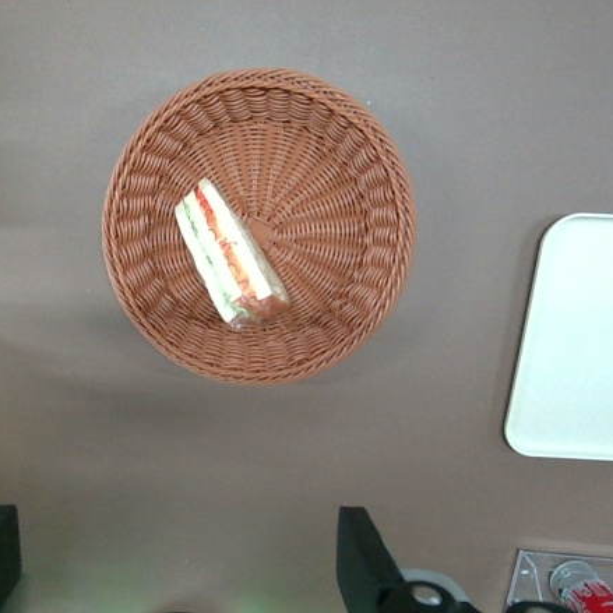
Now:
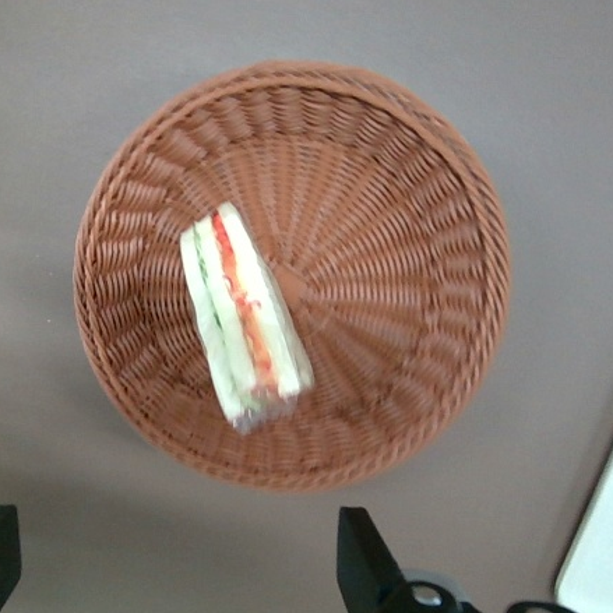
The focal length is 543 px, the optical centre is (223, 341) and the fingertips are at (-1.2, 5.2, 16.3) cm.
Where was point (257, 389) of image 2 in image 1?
[242, 298]
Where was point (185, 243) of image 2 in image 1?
[178, 212]
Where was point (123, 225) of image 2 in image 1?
[132, 208]
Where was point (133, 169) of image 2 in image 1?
[133, 165]
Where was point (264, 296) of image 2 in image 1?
[239, 237]
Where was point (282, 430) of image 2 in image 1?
[274, 340]
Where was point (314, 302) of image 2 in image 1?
[280, 241]
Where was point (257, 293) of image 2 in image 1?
[234, 236]
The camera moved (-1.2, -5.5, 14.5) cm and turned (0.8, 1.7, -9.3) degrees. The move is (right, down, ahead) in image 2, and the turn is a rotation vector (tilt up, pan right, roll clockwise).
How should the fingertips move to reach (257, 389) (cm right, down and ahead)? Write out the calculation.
In image 1: (242, 298)
Lens distortion: small
Without the rotation = (242, 298) rotated by (-0.8, -1.7, 9.3) degrees = (232, 308)
Shift in y = 308 - 389 = -81 px
Pixels from centre = 308 - 341 = -33 px
Depth = (focal length * move down - pixels from centre * move ahead) / shift = (543 * (-5.5) - (-33) * 14.5) / (-81) = (-2986.5 - (-478.5)) / (-81) = -2508 / (-81) = 31.0 cm
Right of the camera = (x - centre x) * depth / focal length = (257 - 223) * 31.0 / 543 = 1.9 cm
Down from the camera = (y - centre y) * depth / focal length = (389 - 341) * 31.0 / 543 = 2.7 cm
From the fingertips = (right, down, depth) - fingertips = (1.9, 2.7, 31.0) - (-1.2, 5.2, 16.3) = (3.1, -2.5, 14.7) cm
Between the fingers? no
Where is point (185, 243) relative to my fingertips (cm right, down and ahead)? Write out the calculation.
In image 1: (178, 212)
Lens distortion: small
Without the rotation = (178, 212) rotated by (-0.8, -1.7, 9.3) degrees = (183, 213)
Shift in y = 213 - 243 = -30 px
Pixels from centre = 213 - 341 = -128 px
Depth = (focal length * move down - pixels from centre * move ahead) / shift = (543 * (-5.5) - (-128) * 14.5) / (-30) = (-2986.5 - (-1856)) / (-30) = -1130.5 / (-30) = 37.7 cm
Right of the camera = (x - centre x) * depth / focal length = (185 - 223) * 37.7 / 543 = -2.6 cm
Down from the camera = (y - centre y) * depth / focal length = (243 - 341) * 37.7 / 543 = -6.8 cm
From the fingertips = (right, down, depth) - fingertips = (-2.6, -6.8, 37.7) - (-1.2, 5.2, 16.3) = (-1.4, -12.0, 21.4) cm
Between the fingers? no
